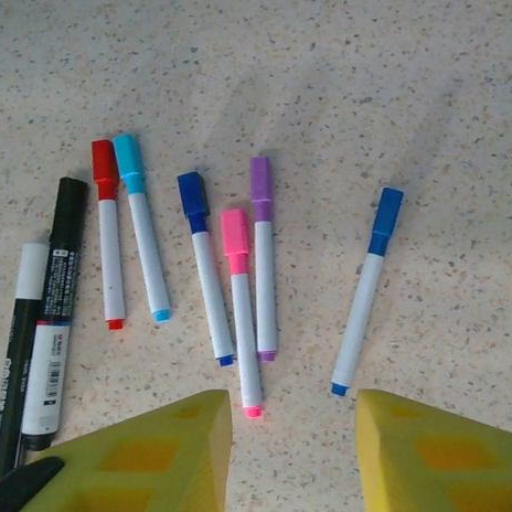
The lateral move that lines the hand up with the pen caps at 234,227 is 2.9 cm left.
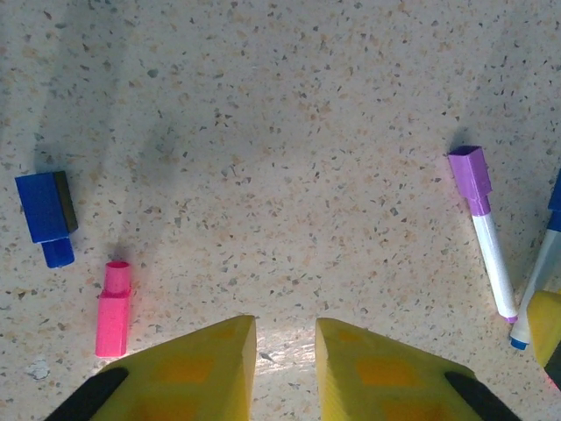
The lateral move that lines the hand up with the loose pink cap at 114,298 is 6.3 cm left.
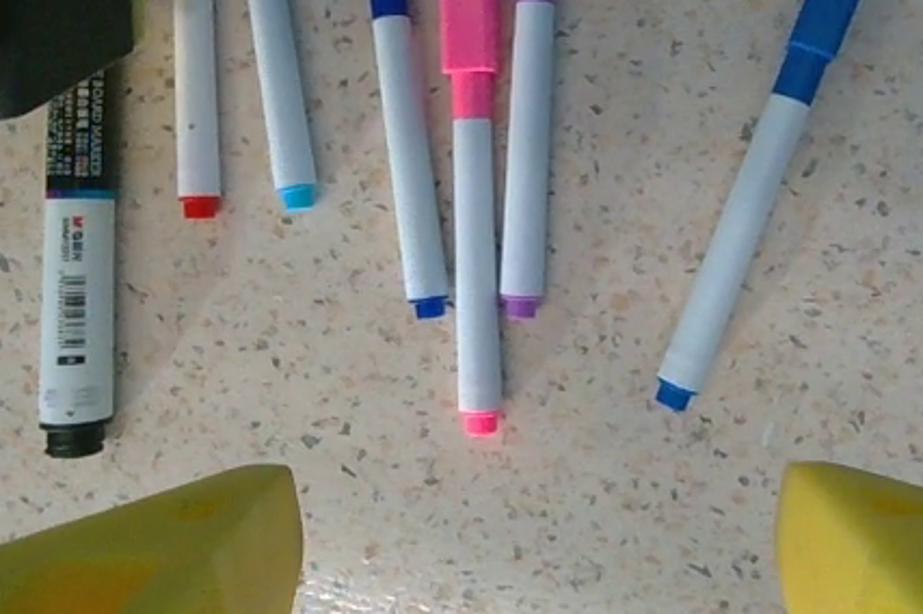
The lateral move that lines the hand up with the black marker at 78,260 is 11.3 cm left.
